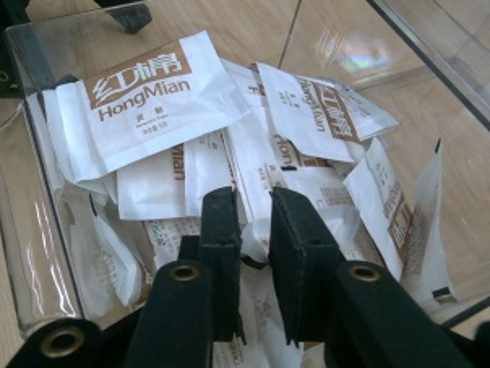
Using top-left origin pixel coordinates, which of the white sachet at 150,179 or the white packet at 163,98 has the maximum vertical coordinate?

the white sachet

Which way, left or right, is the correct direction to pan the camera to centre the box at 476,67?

right

